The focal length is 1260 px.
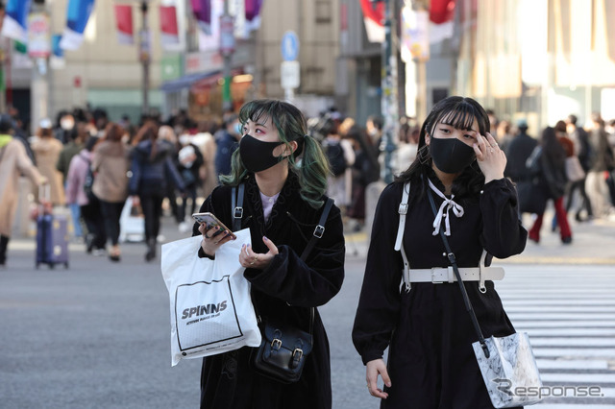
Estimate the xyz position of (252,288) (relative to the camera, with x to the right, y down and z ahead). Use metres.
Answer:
(-0.21, 0.31, 4.67)

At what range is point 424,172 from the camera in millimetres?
4594

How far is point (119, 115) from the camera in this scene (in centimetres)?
7212

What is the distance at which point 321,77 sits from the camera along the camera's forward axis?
4947cm

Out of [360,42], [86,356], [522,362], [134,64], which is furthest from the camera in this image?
[134,64]

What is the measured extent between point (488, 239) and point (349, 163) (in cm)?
1818

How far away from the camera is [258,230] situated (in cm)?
471

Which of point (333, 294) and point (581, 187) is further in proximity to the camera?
point (581, 187)

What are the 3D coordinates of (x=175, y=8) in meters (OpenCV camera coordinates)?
(-4.97, -7.39, 47.25)

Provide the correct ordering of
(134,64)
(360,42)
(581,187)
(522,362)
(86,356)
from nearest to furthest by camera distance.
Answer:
1. (522,362)
2. (86,356)
3. (581,187)
4. (360,42)
5. (134,64)

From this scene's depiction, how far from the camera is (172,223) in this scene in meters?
25.5

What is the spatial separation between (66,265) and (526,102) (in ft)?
64.1

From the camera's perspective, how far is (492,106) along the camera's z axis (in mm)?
36938

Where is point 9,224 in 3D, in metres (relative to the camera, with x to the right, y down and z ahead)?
(-3.96, 0.26, 16.67)

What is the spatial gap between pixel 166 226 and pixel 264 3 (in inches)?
1004

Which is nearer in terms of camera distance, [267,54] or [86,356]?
[86,356]

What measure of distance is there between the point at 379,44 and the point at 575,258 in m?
27.9

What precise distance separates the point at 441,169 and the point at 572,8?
2865 cm

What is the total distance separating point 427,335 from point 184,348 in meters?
0.89

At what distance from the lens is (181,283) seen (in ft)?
15.1

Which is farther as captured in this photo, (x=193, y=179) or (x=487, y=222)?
(x=193, y=179)

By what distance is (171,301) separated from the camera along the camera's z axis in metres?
4.66

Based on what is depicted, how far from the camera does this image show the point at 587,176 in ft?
79.1
